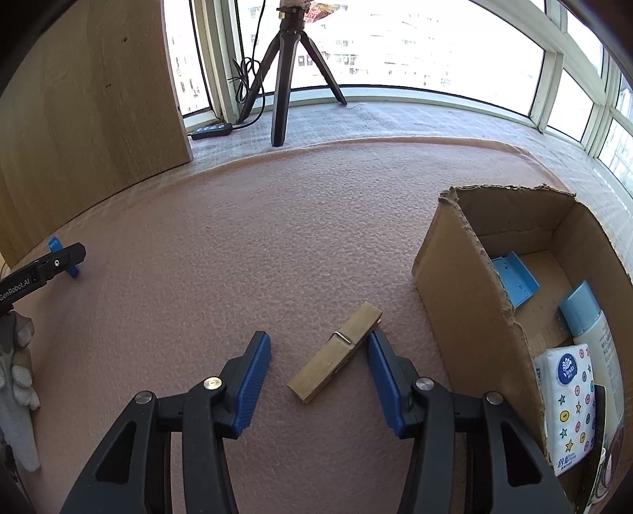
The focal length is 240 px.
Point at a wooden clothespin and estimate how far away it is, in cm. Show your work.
Position in the image: (336, 352)
Edges: (326, 342), (347, 361)
Apparent size = √((347 - 326)² + (361 - 342)²) = 28 px
True size ≈ 1.4 cm
Distance = focal length × true size / apparent size = 240 × 1.4 / 28 = 12.0 cm
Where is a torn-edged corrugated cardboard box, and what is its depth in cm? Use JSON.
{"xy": [459, 285], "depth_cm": 9.1}
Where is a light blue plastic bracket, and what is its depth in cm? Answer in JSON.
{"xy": [516, 283], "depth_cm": 12.2}
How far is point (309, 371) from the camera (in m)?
0.11
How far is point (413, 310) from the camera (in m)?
0.13
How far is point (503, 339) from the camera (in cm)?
6.3
